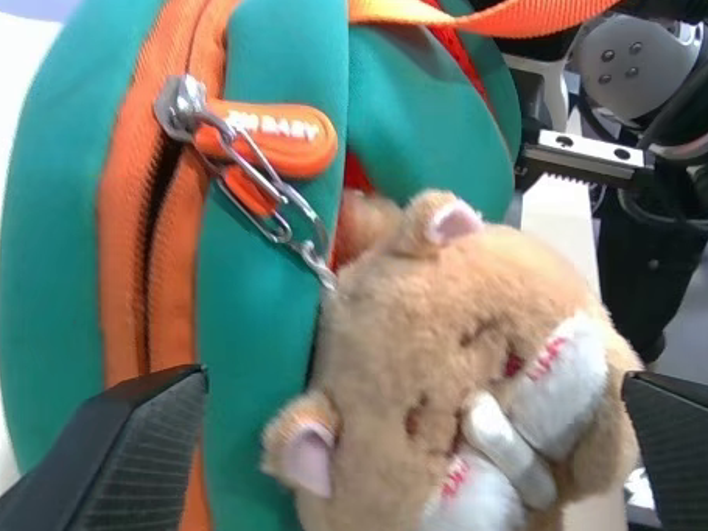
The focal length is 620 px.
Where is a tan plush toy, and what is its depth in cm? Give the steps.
Position in the image: (459, 414)
Edges: (315, 365), (627, 472)
Apparent size = √((627 − 315)² + (472 − 365)²) = 330 px
True size ≈ 6.3 cm
Depth = focal length × true size ÷ apparent size = 620 × 6.3 ÷ 330 = 11.8 cm
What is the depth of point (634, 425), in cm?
10.2
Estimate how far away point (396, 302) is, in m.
0.11
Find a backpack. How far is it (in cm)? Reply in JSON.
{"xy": [204, 111], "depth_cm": 10.8}
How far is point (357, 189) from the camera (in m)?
0.14
